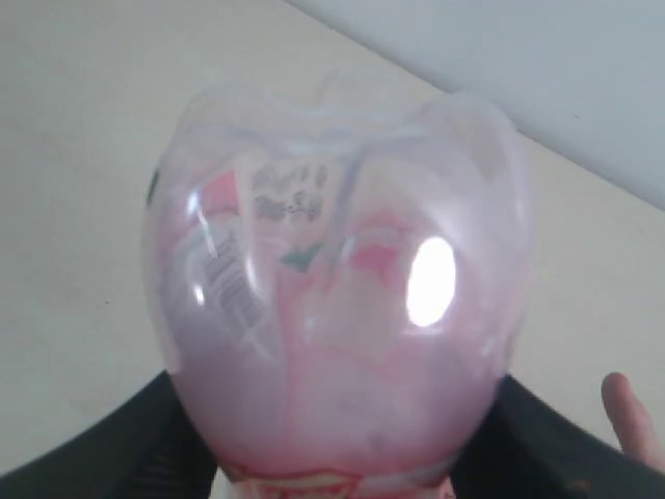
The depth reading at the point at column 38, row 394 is 40.9 cm.
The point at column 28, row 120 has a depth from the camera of 49.4 cm.
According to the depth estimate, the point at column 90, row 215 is 46.3 cm from the camera.
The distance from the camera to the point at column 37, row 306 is 43.3 cm.
